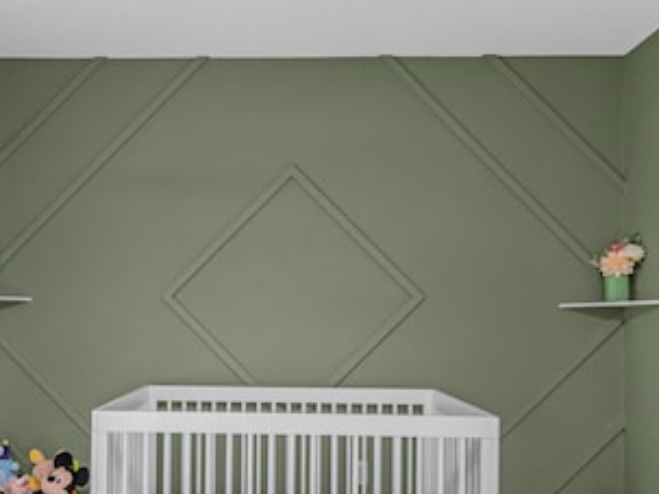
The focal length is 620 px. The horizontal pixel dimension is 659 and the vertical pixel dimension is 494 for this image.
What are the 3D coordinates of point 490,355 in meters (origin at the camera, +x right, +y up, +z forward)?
(0.72, -0.51, 2.90)

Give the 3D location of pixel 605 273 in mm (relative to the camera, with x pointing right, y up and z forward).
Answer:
(1171, -134, 2852)

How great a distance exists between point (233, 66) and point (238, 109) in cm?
20

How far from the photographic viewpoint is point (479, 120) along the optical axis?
3.03m

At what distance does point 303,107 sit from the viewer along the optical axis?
2988 mm

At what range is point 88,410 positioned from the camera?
2720 millimetres

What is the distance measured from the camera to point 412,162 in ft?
9.84

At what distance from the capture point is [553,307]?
2.95m

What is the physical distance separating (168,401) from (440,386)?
124 cm

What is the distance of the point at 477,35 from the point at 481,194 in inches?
26.3

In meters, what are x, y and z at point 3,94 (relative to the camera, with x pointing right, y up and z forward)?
(-1.55, 0.71, 2.88)

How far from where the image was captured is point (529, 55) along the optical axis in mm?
3081

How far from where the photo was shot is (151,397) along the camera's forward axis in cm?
264

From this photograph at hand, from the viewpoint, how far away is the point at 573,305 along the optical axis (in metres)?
2.81

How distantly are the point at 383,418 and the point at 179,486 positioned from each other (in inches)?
50.3

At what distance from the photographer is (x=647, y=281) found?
2818mm

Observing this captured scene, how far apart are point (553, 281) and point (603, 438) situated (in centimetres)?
74

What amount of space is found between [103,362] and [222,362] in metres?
0.56
